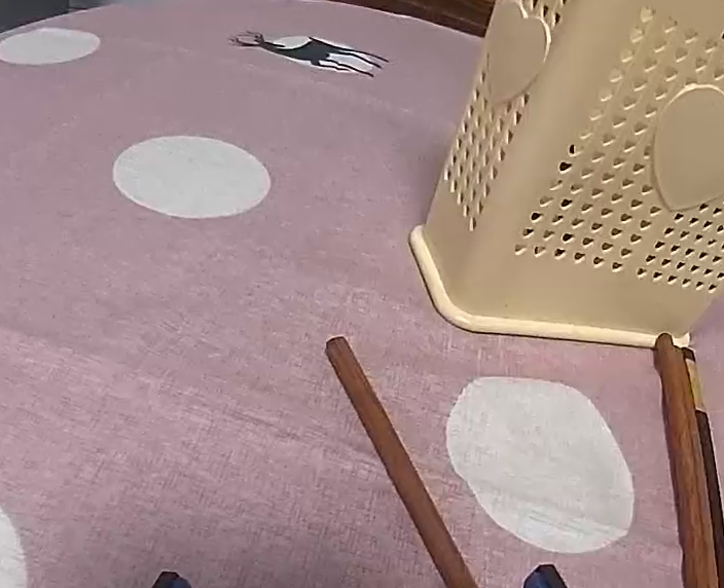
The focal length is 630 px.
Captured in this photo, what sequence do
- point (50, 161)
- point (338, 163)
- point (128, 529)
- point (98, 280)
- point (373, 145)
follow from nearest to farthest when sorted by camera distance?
point (128, 529) → point (98, 280) → point (50, 161) → point (338, 163) → point (373, 145)

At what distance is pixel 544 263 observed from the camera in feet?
0.725

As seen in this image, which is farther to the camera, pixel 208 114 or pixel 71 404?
pixel 208 114

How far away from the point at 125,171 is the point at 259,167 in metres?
0.061

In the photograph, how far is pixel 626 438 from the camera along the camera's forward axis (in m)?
0.213

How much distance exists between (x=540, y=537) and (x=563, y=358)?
0.277 ft

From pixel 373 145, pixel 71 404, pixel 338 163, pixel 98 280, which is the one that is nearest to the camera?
pixel 71 404

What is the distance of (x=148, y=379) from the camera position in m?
0.179

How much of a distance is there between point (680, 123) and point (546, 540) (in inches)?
5.43

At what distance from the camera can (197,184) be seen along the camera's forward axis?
0.861 feet

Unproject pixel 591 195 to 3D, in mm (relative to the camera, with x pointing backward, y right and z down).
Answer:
(-201, 76, -35)

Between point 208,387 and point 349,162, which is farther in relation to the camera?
point 349,162

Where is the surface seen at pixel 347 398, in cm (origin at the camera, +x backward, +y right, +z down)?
(-19.2, -0.5, 3.2)

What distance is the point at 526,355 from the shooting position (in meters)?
0.232

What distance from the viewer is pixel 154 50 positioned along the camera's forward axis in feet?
1.228

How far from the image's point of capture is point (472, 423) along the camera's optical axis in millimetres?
198

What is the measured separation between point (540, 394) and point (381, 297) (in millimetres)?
68

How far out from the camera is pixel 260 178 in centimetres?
27.8

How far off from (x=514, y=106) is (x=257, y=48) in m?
0.270

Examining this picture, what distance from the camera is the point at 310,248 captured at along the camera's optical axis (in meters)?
0.246

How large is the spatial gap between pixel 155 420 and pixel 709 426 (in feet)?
0.688

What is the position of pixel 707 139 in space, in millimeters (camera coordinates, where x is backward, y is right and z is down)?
(-185, 114, -57)

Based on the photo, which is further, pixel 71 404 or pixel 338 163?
pixel 338 163
